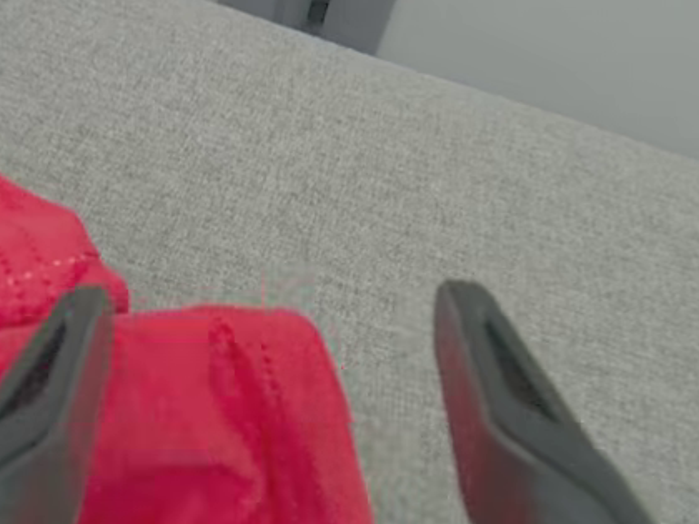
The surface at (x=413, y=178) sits 21.5 cm from the camera.
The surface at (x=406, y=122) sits 22.9 cm from the camera.
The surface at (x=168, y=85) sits 21.4 cm from the camera.
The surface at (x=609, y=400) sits 18.6 cm from the camera.
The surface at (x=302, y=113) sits 22.0 cm from the camera.
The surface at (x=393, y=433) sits 16.5 cm from the camera.
